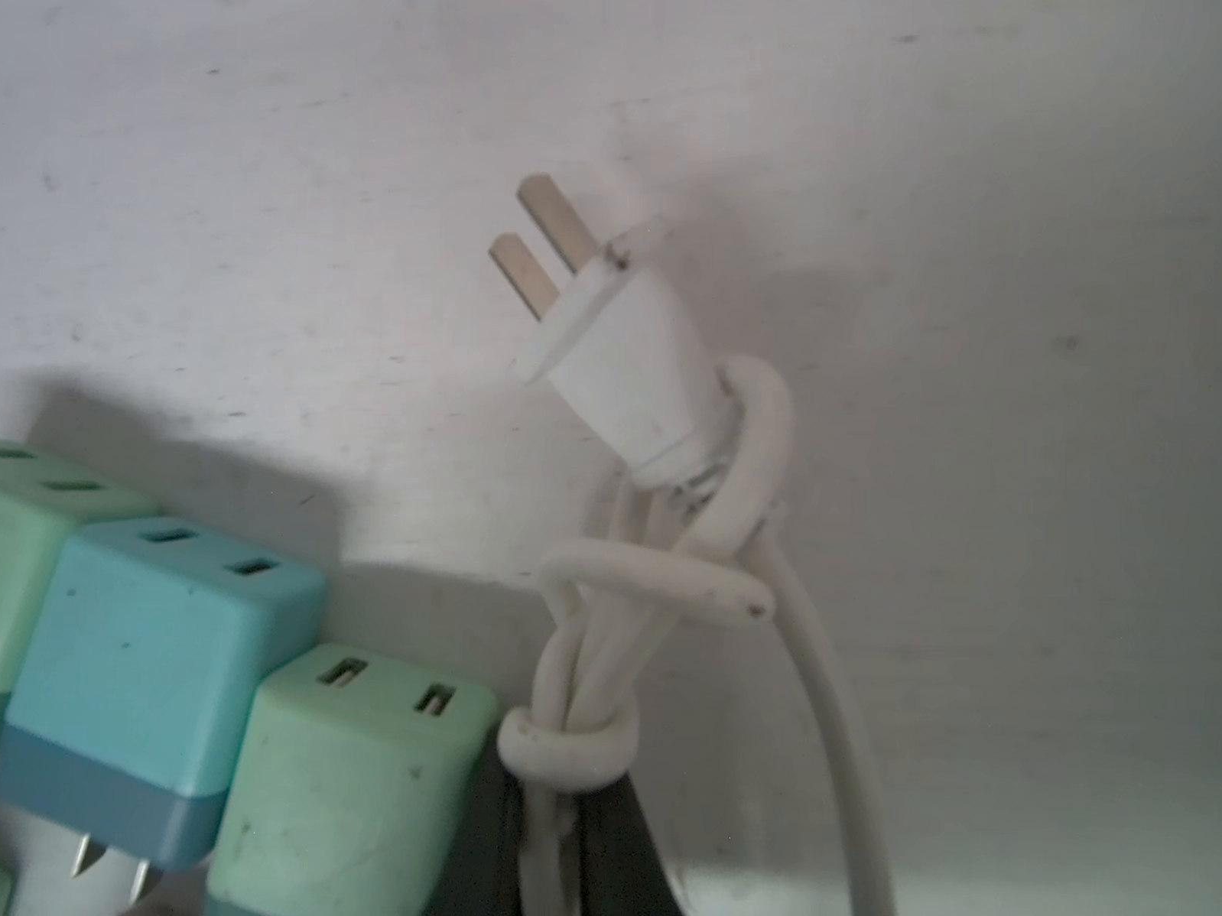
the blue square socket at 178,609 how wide 4.1 cm
